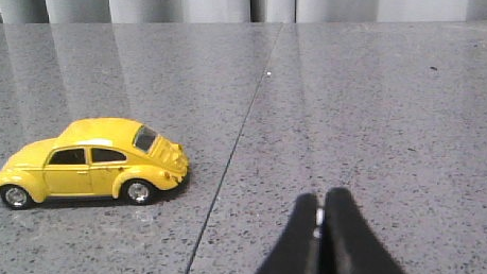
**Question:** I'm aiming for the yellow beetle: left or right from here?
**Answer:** left

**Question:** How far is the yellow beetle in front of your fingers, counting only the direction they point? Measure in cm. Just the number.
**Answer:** 16.7

